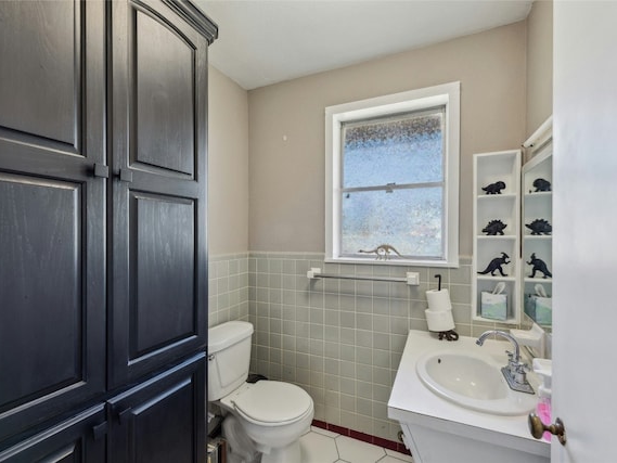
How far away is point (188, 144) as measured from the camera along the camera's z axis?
3.68ft

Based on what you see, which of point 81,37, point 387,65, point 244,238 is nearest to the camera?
point 81,37

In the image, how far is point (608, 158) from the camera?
0.44 m

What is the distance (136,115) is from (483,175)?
1.70 m

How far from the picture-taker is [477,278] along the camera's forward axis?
5.27 ft

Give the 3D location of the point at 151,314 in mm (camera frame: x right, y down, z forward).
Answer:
(-522, 278, 972)

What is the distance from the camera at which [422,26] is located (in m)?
1.59

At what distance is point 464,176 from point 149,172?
162cm

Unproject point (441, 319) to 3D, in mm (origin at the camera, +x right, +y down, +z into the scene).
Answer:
(748, 490, 1575)

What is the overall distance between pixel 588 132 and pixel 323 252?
1.63m

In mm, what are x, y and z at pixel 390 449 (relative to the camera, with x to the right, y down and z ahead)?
(526, 1379, 1797)

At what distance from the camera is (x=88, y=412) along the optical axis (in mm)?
798

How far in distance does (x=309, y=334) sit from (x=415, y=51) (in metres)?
2.01

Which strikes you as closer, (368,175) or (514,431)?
(514,431)

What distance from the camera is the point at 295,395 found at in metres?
1.70

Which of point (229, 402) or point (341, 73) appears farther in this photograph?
point (341, 73)

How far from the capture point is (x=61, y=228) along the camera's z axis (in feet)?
2.44

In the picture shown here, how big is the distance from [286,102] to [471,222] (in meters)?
1.54

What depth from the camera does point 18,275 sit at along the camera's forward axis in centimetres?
68

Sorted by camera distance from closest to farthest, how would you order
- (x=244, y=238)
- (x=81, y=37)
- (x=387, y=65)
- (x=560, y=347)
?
(x=560, y=347) < (x=81, y=37) < (x=387, y=65) < (x=244, y=238)

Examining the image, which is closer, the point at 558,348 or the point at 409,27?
the point at 558,348

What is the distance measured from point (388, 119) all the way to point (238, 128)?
112cm

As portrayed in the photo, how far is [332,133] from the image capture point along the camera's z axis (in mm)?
2015
